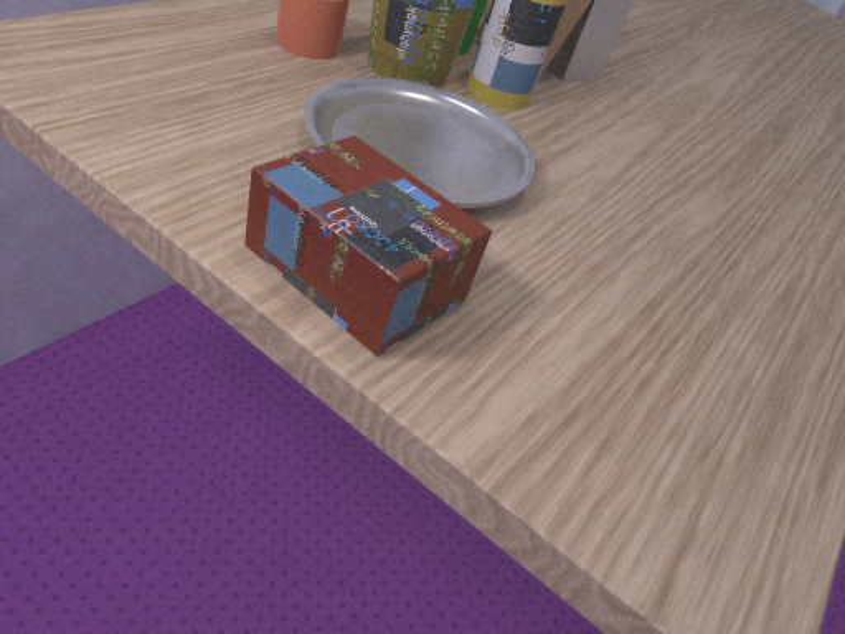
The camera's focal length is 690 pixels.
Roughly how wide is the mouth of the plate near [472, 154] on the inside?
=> Approx. 16.2 cm
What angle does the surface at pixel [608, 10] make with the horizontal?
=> Approx. 90°
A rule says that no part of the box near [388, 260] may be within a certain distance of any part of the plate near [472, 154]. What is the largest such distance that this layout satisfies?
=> Approx. 1.8 cm
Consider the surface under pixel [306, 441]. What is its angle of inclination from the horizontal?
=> Approx. 0°
